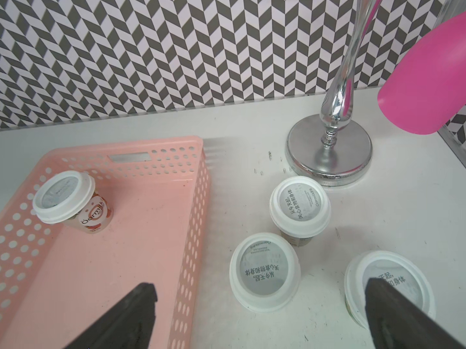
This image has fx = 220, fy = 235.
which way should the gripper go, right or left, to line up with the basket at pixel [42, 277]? left
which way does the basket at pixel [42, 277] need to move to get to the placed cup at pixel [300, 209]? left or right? right
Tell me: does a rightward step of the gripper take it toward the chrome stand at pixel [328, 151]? yes
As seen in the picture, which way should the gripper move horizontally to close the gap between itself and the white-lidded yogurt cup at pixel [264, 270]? right
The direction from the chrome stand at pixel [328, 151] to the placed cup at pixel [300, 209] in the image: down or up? down
